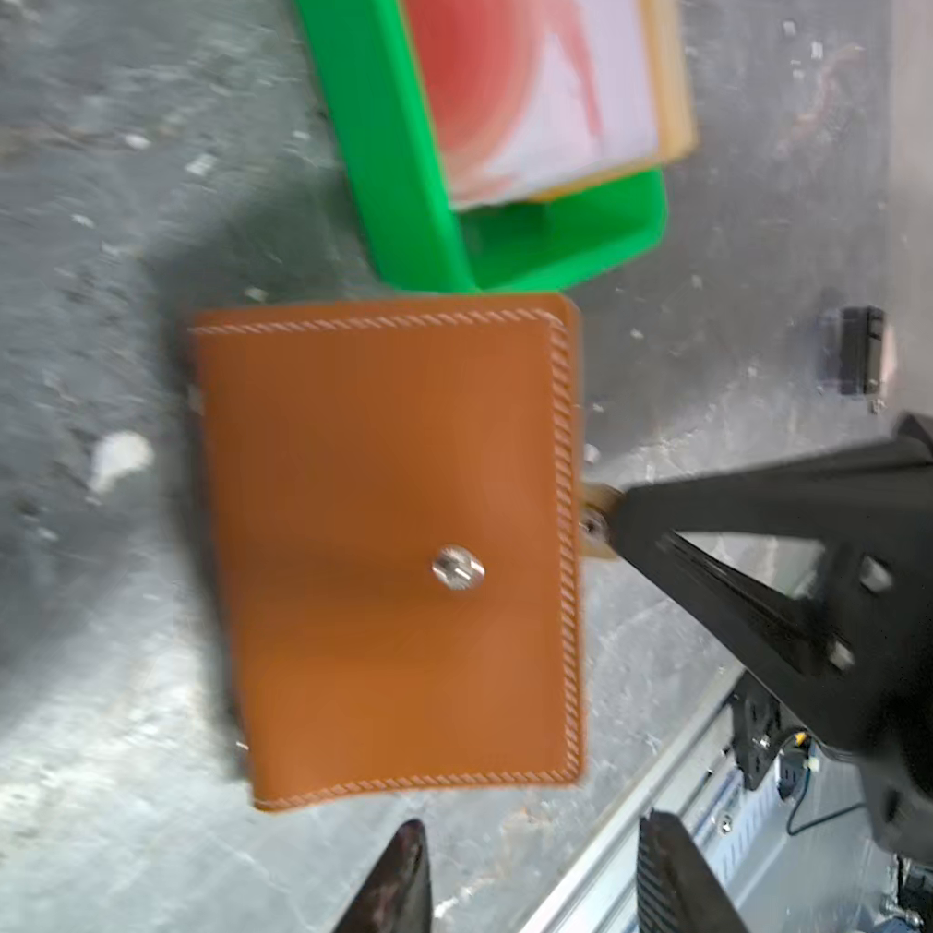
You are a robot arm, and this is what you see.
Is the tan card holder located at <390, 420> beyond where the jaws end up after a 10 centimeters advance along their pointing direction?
no

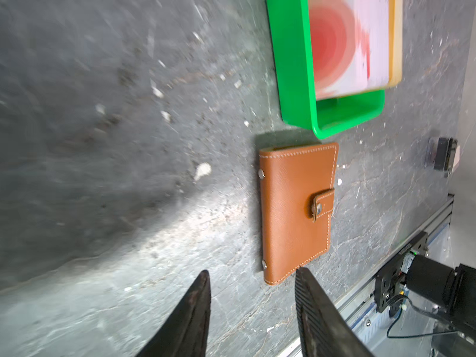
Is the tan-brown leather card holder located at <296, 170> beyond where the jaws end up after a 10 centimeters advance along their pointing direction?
no

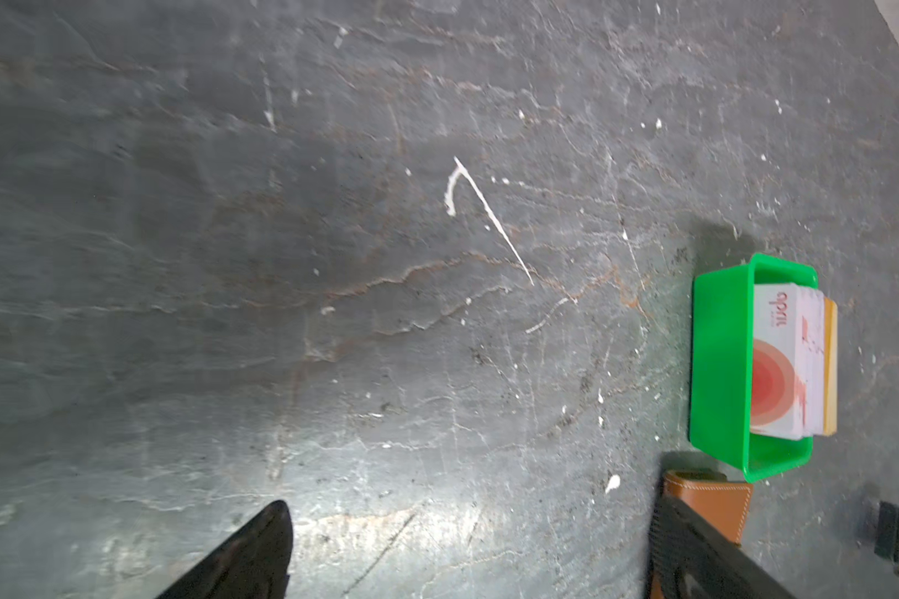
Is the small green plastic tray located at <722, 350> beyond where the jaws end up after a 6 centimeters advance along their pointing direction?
yes

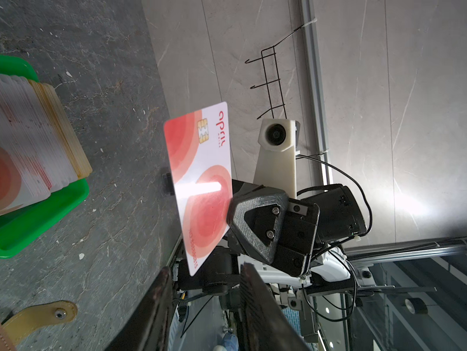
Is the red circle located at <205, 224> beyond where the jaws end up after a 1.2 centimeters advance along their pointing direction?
yes

